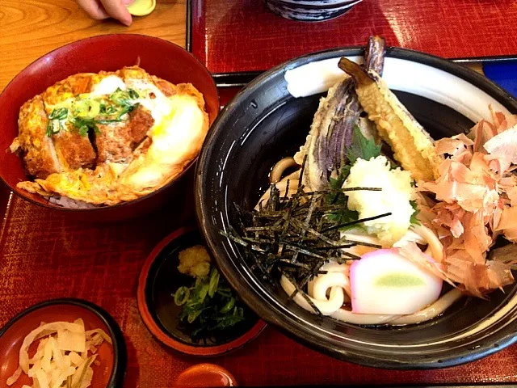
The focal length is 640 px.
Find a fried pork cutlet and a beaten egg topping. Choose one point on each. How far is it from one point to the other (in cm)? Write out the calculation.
Fried pork cutlet: at (35, 140), depth ~ 40.2 cm
Beaten egg topping: at (109, 136), depth ~ 40.1 cm
Gap in the image plane ~ 4.6 cm
Depth gap = 40.2 - 40.1 = 0.1 cm
Straight-line distance = sqrt(gap in the image plane**2 + depth gap**2) = sqrt(4.6**2 + 0.1**2) = 4.6 cm
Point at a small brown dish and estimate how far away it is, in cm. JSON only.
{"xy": [166, 309], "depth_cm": 38.3}
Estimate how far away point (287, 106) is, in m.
0.38
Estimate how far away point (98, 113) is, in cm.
40.7
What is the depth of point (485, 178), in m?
0.33
